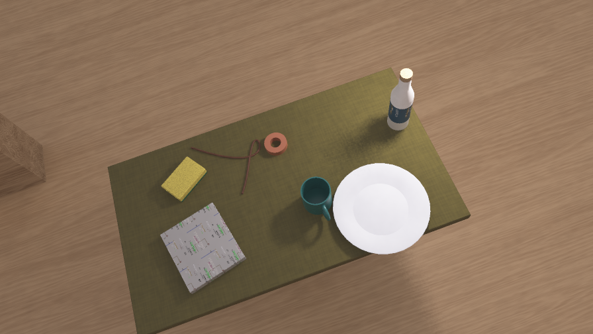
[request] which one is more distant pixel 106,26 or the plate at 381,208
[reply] Pixel 106,26
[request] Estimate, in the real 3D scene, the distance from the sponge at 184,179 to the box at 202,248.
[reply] ~0.7 ft
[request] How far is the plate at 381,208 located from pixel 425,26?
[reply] ~4.6 ft
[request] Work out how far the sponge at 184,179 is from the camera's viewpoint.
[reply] ~4.3 ft
